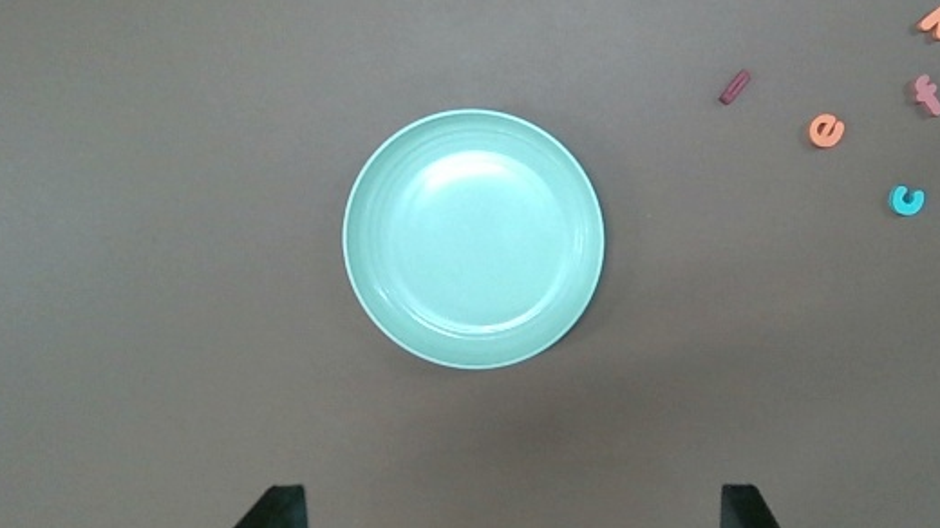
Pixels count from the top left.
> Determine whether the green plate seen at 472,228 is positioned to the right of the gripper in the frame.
no
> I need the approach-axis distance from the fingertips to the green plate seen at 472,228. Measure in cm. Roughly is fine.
Estimated 39 centimetres.
